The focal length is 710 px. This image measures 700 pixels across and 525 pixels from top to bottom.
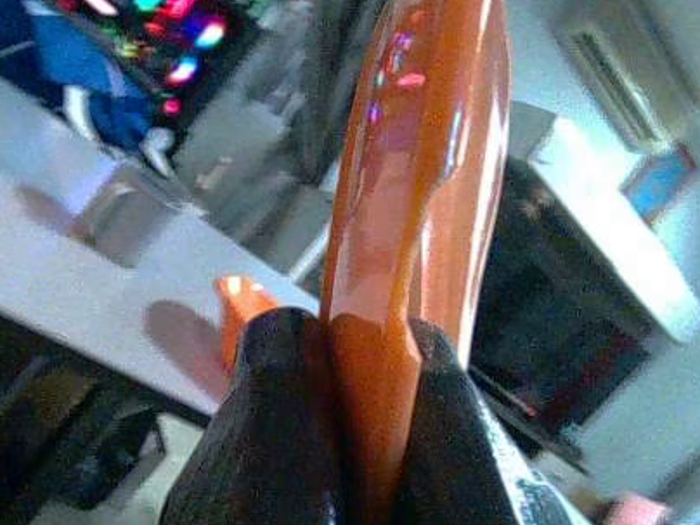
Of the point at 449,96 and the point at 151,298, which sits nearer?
the point at 449,96

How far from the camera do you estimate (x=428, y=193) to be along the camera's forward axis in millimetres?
70

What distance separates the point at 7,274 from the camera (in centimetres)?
48.0

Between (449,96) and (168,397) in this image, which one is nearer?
(449,96)

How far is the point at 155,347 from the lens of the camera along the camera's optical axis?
575mm

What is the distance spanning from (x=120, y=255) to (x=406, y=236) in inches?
26.01

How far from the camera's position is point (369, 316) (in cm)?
7.0

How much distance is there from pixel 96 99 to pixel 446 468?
3.953 ft

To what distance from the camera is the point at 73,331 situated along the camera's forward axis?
485mm

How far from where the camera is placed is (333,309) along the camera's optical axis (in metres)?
0.08

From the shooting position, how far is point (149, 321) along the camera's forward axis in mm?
616

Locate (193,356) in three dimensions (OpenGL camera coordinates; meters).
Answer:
(-0.142, -0.084, -0.624)

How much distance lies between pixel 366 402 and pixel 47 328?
1.461 ft

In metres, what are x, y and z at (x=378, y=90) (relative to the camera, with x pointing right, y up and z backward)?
(0.003, 0.021, -0.090)

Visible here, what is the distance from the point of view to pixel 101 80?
115.3cm

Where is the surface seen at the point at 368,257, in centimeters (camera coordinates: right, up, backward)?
(0.2, 0.0, -7.4)

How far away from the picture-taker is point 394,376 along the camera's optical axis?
0.215 feet

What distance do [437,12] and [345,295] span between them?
3.4 cm

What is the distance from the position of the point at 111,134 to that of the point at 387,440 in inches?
48.21

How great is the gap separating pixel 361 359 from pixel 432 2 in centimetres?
4.3
